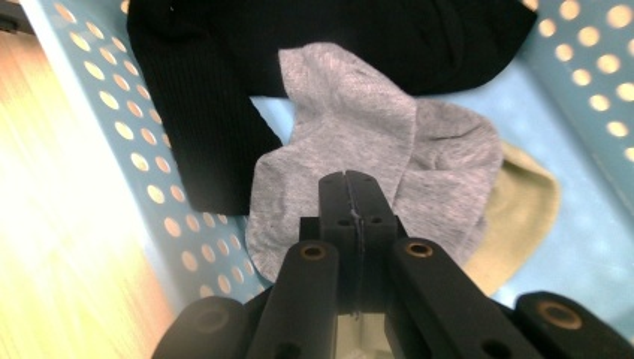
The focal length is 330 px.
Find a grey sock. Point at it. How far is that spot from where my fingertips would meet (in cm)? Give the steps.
Where the fingertips would meet: at (341, 204), depth ≈ 11.2 cm
Grey sock: at (437, 177), depth ≈ 12.8 cm
Forward = object depth − fingertip depth = 12.8 − 11.2 = 1.6 cm
Right of the fingertips ≈ 3.9 cm
Down from the fingertips ≈ -0.9 cm
Straight-line distance = √(forward² + right² + down²) = √(1.6² + 3.9² + (-0.9)²) = 4.3 cm
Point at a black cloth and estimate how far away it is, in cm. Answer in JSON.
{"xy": [441, 44], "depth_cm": 16.8}
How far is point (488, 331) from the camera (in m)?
0.05
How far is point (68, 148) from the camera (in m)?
0.21
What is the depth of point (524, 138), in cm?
17.9
